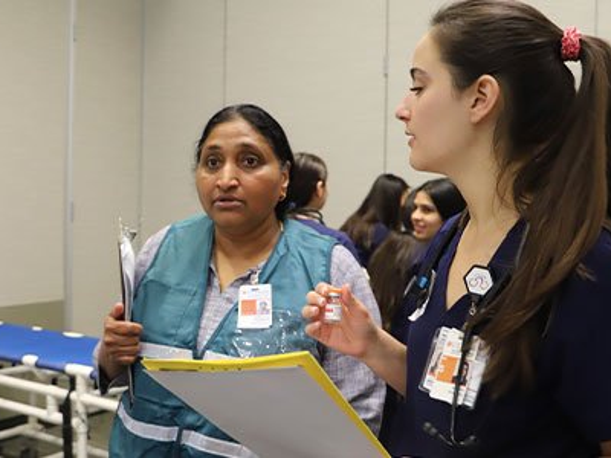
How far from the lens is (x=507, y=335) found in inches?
32.8

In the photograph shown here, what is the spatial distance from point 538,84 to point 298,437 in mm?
612

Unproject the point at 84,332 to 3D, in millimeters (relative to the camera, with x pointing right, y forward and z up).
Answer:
(-1556, 4700, -727)

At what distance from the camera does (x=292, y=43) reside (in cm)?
466

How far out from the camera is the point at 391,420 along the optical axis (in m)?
1.19

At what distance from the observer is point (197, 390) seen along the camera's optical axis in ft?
3.53

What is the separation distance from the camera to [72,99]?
4564mm

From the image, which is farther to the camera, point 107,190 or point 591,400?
point 107,190

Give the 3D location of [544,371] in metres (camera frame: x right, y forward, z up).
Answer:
(0.29, 0.84, -0.17)

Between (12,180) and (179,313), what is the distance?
3223mm

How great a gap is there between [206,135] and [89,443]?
10.0 ft

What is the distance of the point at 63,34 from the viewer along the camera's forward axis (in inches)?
177

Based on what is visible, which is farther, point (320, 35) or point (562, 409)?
point (320, 35)

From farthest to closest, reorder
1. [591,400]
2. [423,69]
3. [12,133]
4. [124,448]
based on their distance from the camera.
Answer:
1. [12,133]
2. [124,448]
3. [423,69]
4. [591,400]

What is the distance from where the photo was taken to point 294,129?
15.3 ft

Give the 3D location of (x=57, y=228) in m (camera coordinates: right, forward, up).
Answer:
(-1.68, 4.50, 0.01)

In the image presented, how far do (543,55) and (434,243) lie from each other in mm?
368

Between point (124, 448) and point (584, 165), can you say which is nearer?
point (584, 165)

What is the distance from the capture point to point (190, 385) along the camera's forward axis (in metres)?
1.07

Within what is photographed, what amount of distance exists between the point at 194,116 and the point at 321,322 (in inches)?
165

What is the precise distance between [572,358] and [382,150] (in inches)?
142

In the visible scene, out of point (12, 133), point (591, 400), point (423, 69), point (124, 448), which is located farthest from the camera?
point (12, 133)

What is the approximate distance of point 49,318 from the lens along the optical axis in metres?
4.44
